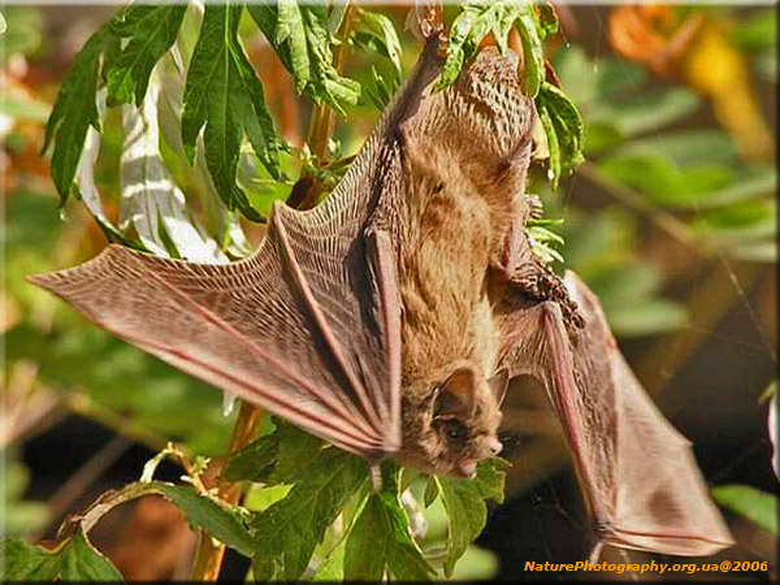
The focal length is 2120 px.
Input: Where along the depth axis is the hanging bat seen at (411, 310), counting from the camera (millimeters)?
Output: 342 millimeters
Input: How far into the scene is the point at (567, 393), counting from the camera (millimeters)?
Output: 360 millimeters
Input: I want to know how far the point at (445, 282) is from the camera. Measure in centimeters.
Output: 34.4 centimeters
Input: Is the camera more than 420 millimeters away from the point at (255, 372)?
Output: No
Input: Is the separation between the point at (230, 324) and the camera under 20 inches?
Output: Yes
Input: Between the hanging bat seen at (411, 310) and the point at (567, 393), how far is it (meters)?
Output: 0.035 meters
